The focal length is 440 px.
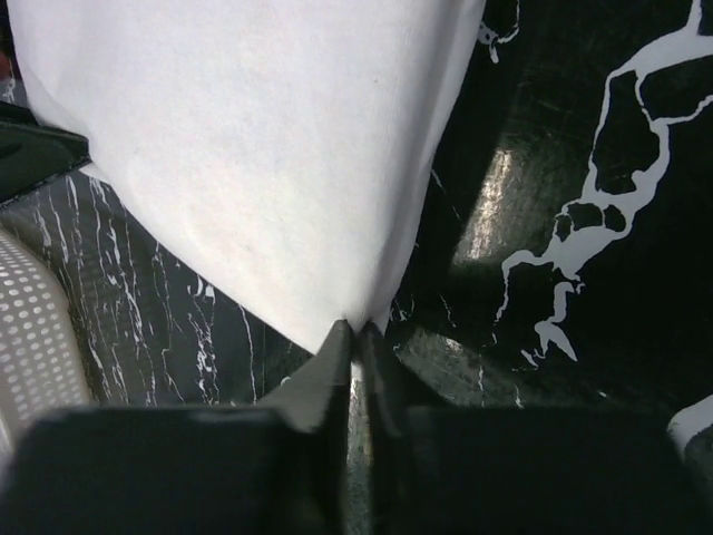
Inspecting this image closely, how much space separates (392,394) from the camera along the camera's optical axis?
85 mm

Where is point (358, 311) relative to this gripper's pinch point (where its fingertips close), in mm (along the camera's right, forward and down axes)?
(1, 2, -6)

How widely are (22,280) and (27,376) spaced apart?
94 millimetres

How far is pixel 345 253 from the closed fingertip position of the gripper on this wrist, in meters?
0.03

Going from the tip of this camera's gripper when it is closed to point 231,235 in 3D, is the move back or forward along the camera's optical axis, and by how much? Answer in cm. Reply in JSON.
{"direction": "forward", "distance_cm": 3.6}

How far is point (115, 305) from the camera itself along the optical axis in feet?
1.18

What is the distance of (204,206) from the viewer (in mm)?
191

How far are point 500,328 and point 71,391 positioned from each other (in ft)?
1.65

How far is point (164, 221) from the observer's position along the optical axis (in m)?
0.21

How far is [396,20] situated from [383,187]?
4.4 cm

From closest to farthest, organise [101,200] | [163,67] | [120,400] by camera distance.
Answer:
[163,67] → [101,200] → [120,400]

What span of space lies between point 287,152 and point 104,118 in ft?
0.42

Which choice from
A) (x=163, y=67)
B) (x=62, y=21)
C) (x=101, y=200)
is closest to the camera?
(x=163, y=67)

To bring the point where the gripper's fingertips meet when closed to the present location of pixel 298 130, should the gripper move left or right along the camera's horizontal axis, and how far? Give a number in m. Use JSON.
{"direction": "left", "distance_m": 0.019}

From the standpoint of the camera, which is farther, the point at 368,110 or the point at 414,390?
the point at 368,110

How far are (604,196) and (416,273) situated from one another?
2.43 inches

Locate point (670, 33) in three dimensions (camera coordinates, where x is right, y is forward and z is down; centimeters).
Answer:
(6.3, 8.7, -4.8)

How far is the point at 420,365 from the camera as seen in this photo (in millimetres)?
157

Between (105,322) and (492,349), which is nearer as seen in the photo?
(492,349)

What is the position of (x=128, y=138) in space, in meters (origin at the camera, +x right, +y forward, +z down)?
(-0.113, 0.211, -0.065)

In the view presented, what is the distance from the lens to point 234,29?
147mm

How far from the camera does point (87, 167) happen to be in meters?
0.27

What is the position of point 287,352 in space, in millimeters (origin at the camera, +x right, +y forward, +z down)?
(-35, 211, 39)

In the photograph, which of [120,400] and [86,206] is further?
[120,400]

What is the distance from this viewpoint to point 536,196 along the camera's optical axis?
0.11m

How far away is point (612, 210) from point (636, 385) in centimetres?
4.6

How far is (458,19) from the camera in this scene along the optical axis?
106 millimetres
